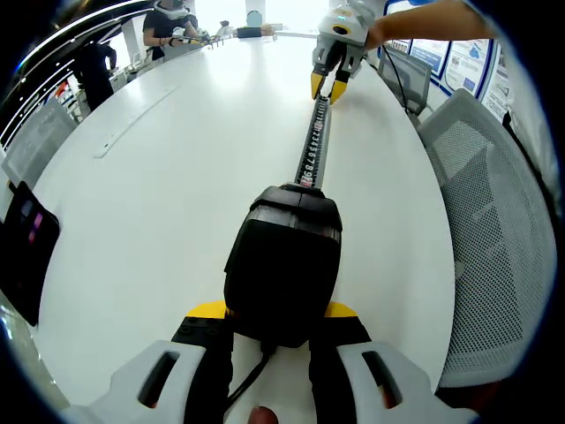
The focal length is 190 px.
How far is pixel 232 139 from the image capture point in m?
0.232

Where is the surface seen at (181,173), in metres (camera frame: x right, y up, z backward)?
(-0.115, 0.049, -0.200)

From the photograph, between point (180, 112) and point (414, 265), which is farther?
point (180, 112)

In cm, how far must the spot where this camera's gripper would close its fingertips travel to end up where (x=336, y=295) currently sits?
4.9

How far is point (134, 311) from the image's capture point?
11.8cm

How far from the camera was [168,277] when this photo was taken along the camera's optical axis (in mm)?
139

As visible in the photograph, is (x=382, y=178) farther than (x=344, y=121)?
No

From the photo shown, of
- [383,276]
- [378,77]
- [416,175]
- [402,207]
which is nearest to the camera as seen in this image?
[383,276]

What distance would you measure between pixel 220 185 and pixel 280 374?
185 millimetres

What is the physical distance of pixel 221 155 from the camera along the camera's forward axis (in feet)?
0.706

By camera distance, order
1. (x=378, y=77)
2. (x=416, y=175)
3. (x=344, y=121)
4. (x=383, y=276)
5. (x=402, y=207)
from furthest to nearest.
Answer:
(x=378, y=77), (x=344, y=121), (x=416, y=175), (x=402, y=207), (x=383, y=276)

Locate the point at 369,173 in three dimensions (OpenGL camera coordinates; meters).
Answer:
(0.111, 0.049, -0.203)

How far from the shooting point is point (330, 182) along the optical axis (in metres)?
0.193

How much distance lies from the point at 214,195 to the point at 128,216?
114 mm

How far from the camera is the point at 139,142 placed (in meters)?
0.242

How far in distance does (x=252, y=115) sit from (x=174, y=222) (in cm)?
20.1

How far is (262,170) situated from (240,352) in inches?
6.96

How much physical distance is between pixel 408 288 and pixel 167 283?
222 mm

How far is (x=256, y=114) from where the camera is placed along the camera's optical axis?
26.5 centimetres

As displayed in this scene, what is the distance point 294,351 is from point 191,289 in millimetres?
96

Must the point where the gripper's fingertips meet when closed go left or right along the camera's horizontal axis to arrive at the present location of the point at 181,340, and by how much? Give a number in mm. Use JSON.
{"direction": "left", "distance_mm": 46}

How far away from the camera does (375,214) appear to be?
17.4 centimetres

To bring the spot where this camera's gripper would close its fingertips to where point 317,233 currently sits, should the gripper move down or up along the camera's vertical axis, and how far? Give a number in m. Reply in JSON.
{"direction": "up", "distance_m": 0.052}

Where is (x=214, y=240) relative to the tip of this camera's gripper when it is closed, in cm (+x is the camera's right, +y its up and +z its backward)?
(-6.1, 3.5, -4.6)

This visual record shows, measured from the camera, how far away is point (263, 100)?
11.53 inches

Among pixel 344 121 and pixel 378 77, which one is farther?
pixel 378 77

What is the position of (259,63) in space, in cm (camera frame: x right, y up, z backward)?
(-5.9, 48.8, -45.5)
